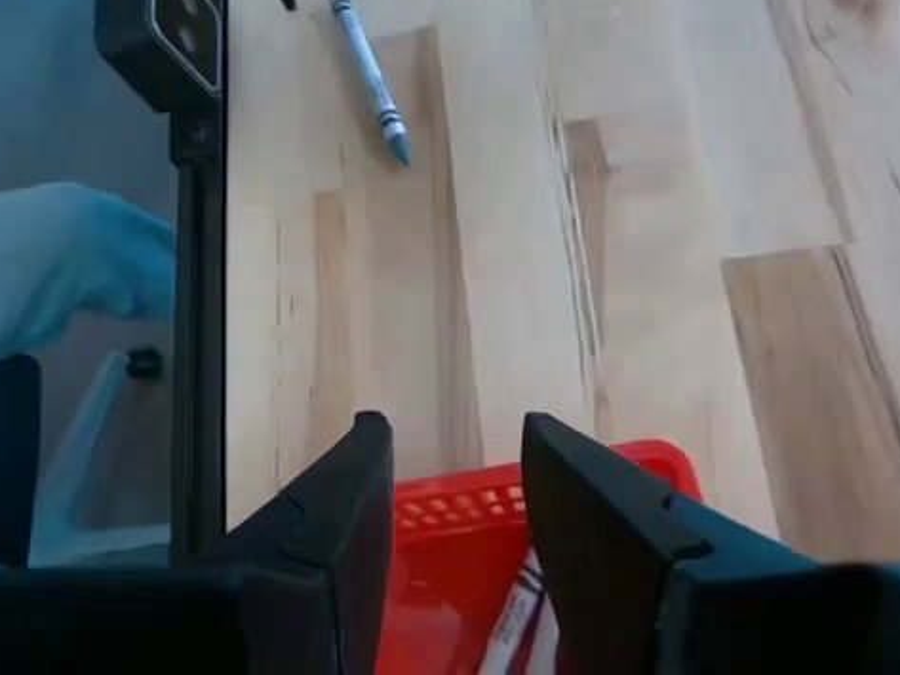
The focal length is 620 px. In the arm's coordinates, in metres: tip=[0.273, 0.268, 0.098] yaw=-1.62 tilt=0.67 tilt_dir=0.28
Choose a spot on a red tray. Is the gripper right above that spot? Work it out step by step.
Red tray: at (451, 514)
Going straight down, the gripper lands at: (499, 458)
Offset right in the picture ≈ -0.018 m
Offset up in the picture ≈ -0.013 m
Picture right, in the arm's axes = (cos(yaw), sin(yaw)) = (cos(-1.62), sin(-1.62)) = (-0.049, -0.999)
Picture up, in the arm's axes = (-sin(yaw), cos(yaw)) = (0.999, -0.049)
Move = offset right × picture right + offset up × picture up = -0.018 × (-0.049, -0.999) + (-0.013) × (0.999, -0.049) = (-0.012, 0.019) m
Goal = tip + move = (0.273, 0.268) + (-0.012, 0.019) = (0.261, 0.287) m
Length of the move = √((-0.012)² + 0.019²) = 0.022 m
Lined up (within 0.02 m)? 0.022 ≥ 0.02, so no
